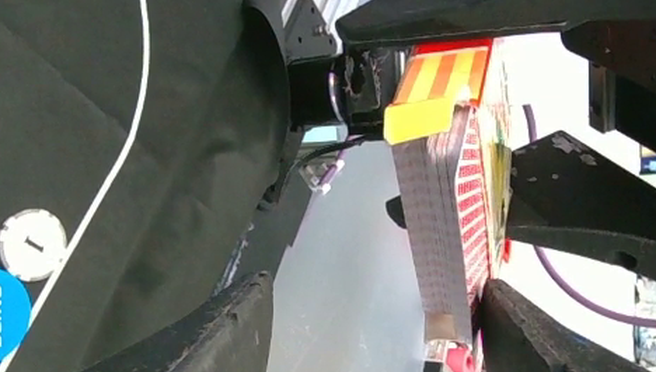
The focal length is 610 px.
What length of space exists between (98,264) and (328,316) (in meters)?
0.289

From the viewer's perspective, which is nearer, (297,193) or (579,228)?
(579,228)

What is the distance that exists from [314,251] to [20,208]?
304 millimetres

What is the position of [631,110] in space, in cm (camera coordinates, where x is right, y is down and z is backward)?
(10.6, -2.7, -20.4)

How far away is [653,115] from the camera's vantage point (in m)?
0.194

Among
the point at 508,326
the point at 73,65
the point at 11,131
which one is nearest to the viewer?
the point at 508,326

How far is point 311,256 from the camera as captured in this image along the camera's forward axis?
597 mm

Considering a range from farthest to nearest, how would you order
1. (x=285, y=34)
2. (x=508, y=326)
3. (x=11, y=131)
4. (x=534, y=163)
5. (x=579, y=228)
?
1. (x=285, y=34)
2. (x=11, y=131)
3. (x=534, y=163)
4. (x=579, y=228)
5. (x=508, y=326)

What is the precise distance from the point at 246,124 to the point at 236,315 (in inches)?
16.18

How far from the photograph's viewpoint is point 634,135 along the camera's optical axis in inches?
8.21

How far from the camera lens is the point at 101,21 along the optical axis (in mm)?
395

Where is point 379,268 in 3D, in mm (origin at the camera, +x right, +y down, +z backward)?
(63, 100, -727)

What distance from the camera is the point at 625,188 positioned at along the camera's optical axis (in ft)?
0.632

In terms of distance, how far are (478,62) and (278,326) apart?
43.7cm

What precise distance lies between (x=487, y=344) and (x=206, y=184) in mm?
365

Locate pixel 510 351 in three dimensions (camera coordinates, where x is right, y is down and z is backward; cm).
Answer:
(3.4, 3.1, -10.9)

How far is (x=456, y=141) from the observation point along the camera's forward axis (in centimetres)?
12.6

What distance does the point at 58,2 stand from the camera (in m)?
0.370

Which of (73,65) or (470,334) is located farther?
(73,65)

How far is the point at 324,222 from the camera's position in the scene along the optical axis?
2.035 feet

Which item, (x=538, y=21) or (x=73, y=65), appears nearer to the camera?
(x=538, y=21)

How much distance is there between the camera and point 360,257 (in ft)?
2.244

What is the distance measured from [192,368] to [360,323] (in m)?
0.608
